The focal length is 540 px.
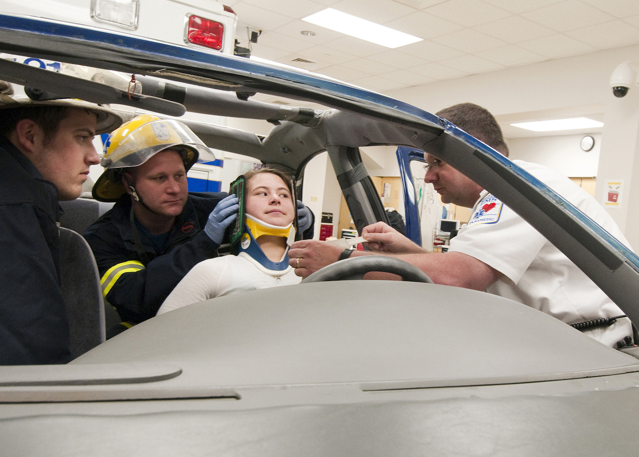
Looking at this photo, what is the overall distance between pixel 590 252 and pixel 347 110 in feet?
1.91

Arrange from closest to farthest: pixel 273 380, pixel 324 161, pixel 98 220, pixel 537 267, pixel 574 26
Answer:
pixel 273 380 < pixel 537 267 < pixel 98 220 < pixel 574 26 < pixel 324 161

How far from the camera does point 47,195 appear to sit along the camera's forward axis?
1.28 meters

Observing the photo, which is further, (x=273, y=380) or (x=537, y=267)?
(x=537, y=267)

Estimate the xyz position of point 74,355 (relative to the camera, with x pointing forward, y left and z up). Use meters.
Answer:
(1.54, 0.70, -0.36)

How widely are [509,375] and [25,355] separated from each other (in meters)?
0.88

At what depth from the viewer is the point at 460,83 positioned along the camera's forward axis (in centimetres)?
1014

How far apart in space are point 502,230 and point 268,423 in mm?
1306

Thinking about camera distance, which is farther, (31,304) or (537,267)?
(537,267)

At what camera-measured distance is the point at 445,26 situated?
752cm

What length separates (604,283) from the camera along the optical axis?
1.11 m

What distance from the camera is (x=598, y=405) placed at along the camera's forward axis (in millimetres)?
711

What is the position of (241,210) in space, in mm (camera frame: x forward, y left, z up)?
(2020, 288, 65)

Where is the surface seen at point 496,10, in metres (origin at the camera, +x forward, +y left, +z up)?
(6.79, -2.19, 2.69)

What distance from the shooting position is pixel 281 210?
2040mm

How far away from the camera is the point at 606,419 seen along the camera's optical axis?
673mm

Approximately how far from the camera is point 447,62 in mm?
9189

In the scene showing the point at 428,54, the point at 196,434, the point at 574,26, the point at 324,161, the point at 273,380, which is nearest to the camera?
the point at 196,434

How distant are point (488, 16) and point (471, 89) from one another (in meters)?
3.02

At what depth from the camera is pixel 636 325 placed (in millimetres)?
1119

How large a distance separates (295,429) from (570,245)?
80 centimetres

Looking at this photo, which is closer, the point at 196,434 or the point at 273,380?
the point at 196,434

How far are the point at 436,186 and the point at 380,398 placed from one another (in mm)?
1688
